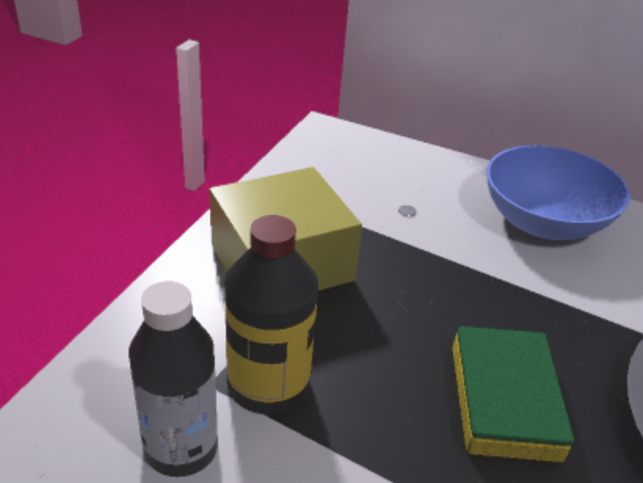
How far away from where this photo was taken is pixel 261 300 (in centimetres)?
47.6

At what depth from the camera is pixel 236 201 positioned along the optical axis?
0.64 metres

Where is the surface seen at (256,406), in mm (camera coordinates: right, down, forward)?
(-49, 125, 537)

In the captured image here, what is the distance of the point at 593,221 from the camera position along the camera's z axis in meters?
0.69

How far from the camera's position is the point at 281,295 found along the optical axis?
18.77 inches

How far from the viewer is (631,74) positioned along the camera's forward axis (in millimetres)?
859

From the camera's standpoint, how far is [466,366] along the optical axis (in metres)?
0.56

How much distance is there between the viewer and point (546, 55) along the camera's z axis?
0.89 meters

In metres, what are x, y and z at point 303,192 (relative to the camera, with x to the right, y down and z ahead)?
(-0.017, -0.044, 0.662)

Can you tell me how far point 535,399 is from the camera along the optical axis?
54.1 cm

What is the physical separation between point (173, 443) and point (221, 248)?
23.3 centimetres

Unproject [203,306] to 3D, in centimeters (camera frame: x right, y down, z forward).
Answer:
(-10.5, 5.7, 63.0)

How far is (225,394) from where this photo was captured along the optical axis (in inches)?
21.82
